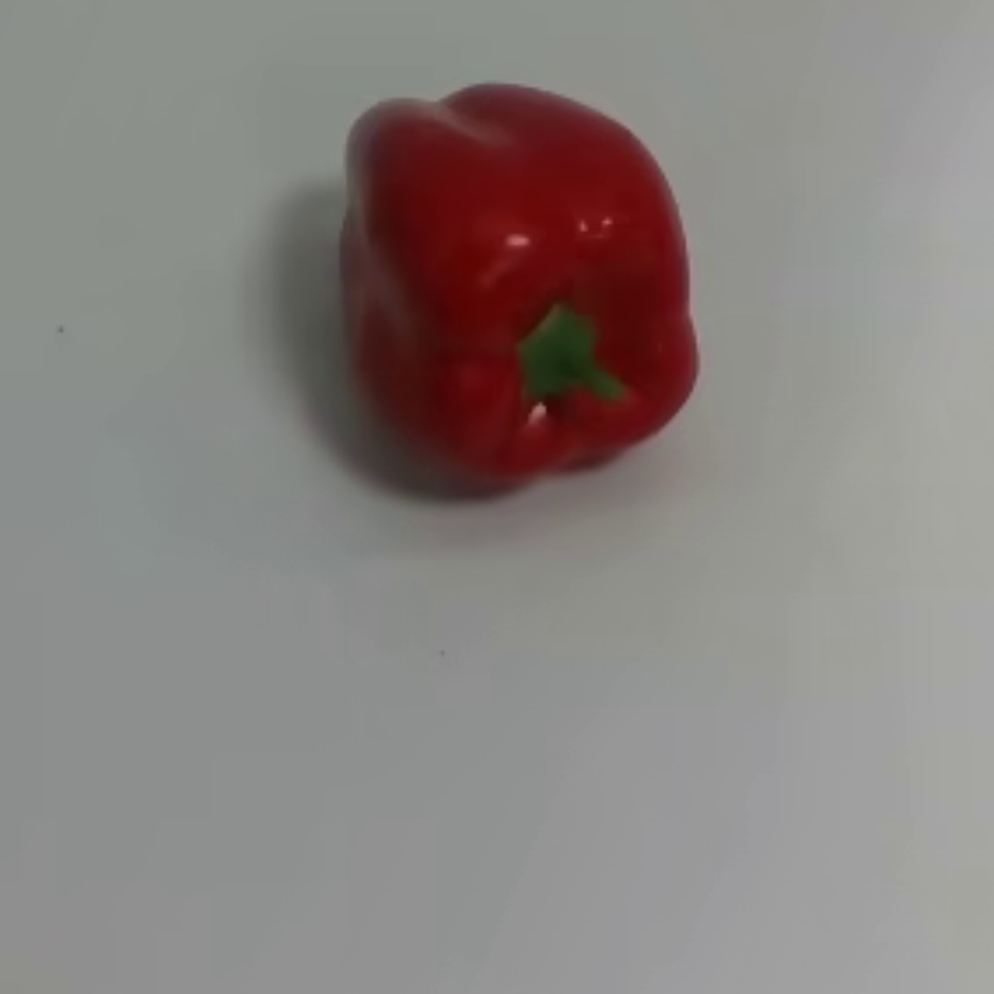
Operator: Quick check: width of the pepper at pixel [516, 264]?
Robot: 3 in
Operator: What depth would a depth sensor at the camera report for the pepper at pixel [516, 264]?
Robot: 17 in
